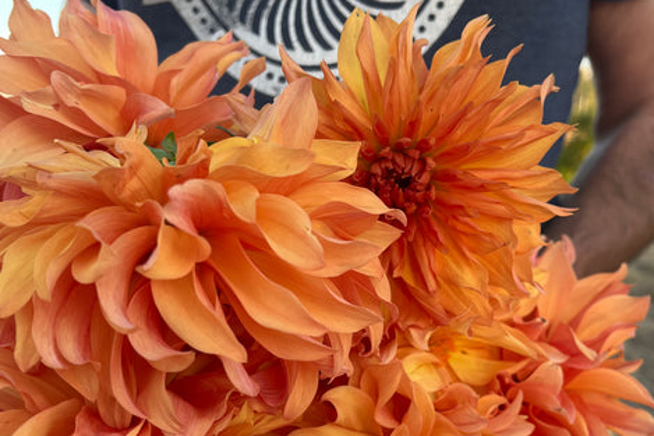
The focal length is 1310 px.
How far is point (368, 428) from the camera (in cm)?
72.7
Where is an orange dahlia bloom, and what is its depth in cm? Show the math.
Pixel: (444, 159)
Edge pixels: (385, 17), (488, 307)
Size in pixels = sqrt((488 - 385)^2 + (307 - 17)^2) = 308 px
Physical size ≈ 16.8 cm
Distance from the camera = focal length * physical size / size in pixels = 1310 * 16.8 / 308 = 71.5 cm
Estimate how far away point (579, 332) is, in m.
0.800
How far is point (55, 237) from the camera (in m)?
0.656
